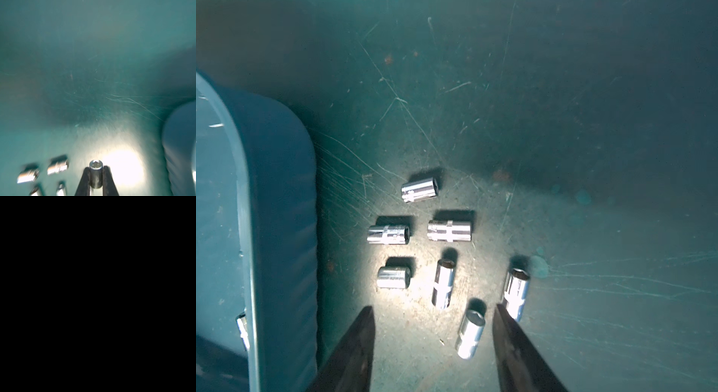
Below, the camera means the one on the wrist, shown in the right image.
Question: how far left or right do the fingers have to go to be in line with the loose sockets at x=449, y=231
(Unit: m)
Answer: right by 0.012 meters

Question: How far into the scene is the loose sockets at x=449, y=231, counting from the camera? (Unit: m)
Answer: roughly 0.151 meters

